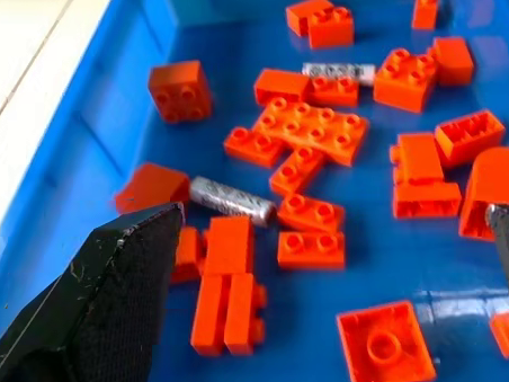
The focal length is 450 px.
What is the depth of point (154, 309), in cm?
8.1
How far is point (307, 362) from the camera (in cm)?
18.1
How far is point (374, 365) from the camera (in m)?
0.168
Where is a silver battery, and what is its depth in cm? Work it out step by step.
Location: (232, 202)
Opposite edges: (226, 214), (235, 188)
Apparent span = √((235 - 226)² + (214 - 188)²) = 28 px
Physical span ≈ 1.4 cm
Distance from the camera = focal length × physical span / apparent span = 450 × 1.4 / 28 = 22.5 cm
